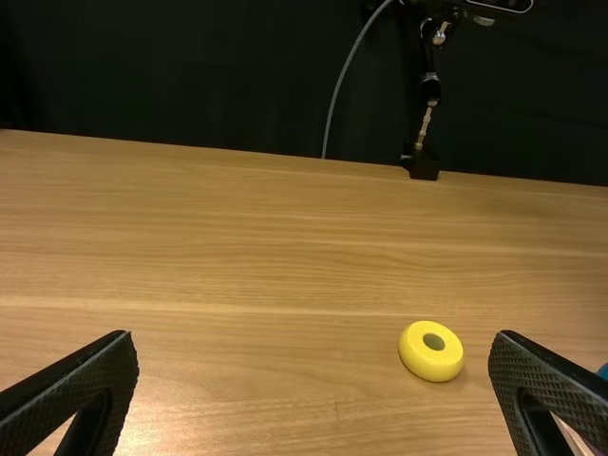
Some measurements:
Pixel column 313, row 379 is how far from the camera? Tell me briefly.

26cm or so.

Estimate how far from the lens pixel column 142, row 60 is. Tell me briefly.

It's roughly 57cm from the lens.

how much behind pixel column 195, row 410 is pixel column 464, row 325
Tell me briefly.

by 10cm

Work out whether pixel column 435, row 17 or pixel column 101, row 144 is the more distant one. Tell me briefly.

Pixel column 101, row 144, by depth.

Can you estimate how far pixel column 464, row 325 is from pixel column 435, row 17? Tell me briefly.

The distance is about 38cm.

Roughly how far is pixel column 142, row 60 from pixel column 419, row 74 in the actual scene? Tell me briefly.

45cm

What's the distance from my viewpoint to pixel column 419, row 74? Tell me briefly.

Somewhere near 62cm.

